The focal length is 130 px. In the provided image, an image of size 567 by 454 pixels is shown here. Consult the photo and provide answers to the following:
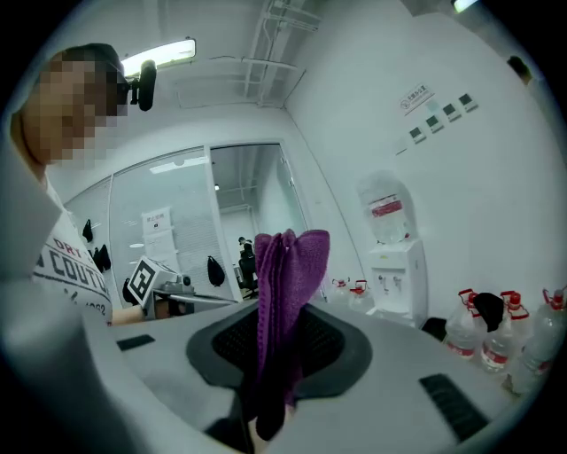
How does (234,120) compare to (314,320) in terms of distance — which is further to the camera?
(234,120)

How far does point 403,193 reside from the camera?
672 mm

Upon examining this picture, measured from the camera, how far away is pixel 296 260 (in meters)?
0.085

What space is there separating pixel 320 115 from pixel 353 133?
0.533 m

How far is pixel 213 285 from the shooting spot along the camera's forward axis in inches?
41.11

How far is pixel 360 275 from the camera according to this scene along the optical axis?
118.5 cm

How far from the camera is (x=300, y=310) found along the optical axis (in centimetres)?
8.3

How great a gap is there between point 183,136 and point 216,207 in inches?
43.31

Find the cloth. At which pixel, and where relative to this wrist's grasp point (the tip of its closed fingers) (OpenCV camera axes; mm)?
(286, 301), offset (9, -6, -27)

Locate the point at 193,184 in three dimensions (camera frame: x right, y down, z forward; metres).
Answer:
(-0.904, -0.439, 1.160)

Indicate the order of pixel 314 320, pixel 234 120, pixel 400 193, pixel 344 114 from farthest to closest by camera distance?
pixel 234 120, pixel 344 114, pixel 400 193, pixel 314 320

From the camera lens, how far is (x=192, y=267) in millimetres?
1027

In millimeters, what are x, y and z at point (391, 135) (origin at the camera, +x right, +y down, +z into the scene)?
(727, -633, 650)

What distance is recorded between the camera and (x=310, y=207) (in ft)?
4.757

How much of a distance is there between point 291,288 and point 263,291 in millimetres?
17

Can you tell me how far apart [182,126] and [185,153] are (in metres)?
0.535

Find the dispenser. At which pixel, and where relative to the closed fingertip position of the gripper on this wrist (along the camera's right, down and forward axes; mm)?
[393,265], offset (638, 159, 520)

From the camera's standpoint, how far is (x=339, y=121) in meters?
0.982

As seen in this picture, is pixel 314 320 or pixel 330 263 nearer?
pixel 314 320
